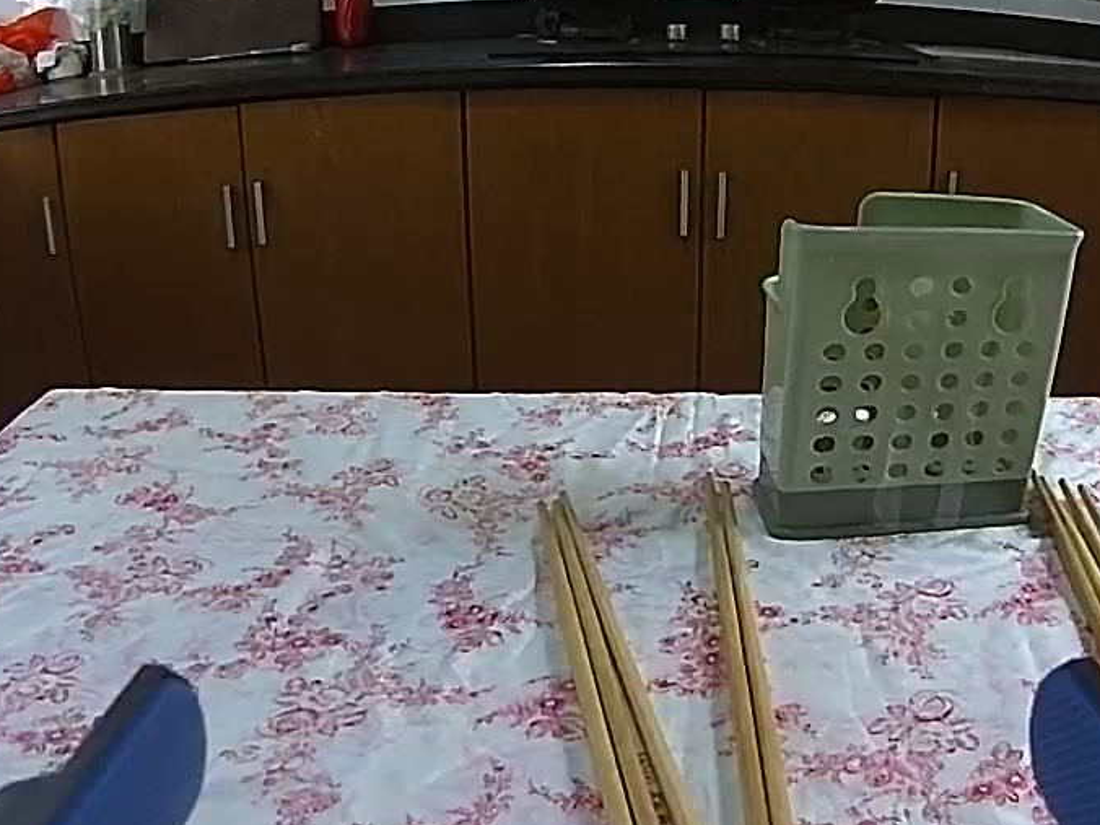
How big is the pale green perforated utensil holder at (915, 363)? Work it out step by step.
True size ~ 16.1 cm
Edges: (907, 533), (926, 192)
Size in the image = sqrt((926 - 907)**2 + (533 - 192)**2) = 342 px
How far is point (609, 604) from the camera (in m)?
0.39
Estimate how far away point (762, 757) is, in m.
0.31
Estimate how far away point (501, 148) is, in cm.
157.4
